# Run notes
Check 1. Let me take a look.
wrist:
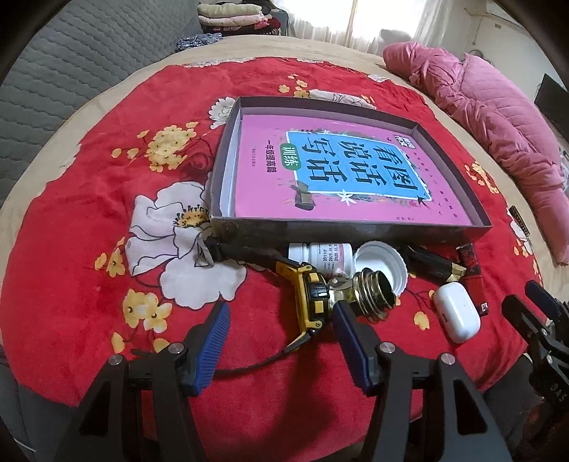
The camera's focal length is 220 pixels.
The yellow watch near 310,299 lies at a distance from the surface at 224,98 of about 13.2 inches.
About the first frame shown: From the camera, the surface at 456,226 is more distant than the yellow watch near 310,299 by 1.5 inches.
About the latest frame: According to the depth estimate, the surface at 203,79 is 14.0 inches from the camera.
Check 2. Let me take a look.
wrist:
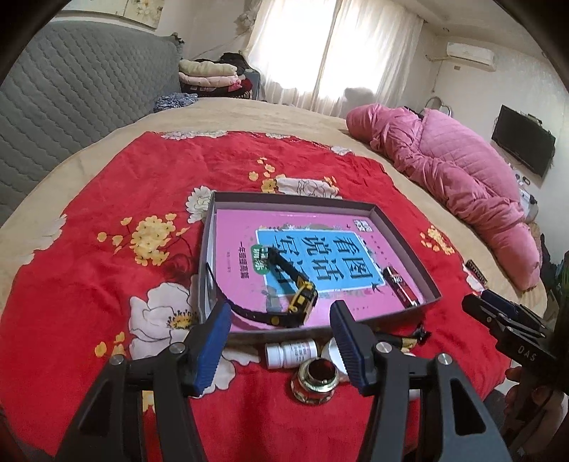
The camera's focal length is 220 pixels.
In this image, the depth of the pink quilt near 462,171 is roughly 24.0 inches.
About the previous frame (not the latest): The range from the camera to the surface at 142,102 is 11.5 inches.
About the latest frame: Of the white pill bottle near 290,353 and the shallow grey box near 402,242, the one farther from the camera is the shallow grey box.
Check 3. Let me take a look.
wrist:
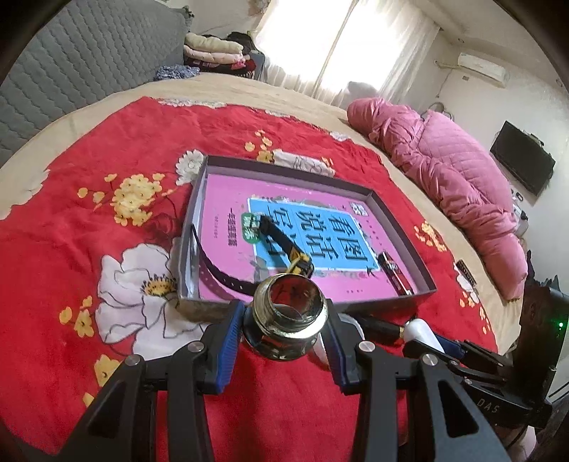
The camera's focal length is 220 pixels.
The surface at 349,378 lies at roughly 2.6 inches from the camera.
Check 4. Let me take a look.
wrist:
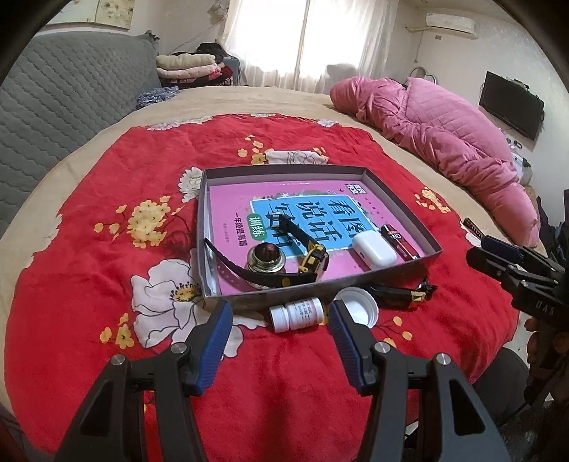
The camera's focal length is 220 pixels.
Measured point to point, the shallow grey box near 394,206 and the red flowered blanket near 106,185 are 20.4 inches apart.
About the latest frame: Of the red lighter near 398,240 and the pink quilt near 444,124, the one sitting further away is the pink quilt.
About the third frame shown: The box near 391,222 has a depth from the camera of 13.2 inches.
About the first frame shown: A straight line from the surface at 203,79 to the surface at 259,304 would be 19.5 inches long.
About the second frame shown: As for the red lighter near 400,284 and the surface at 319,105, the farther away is the surface at 319,105.
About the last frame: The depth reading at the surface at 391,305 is 8.8 inches.
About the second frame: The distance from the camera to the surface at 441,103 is 80.2 inches.
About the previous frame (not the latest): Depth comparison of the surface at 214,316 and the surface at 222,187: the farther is the surface at 222,187.
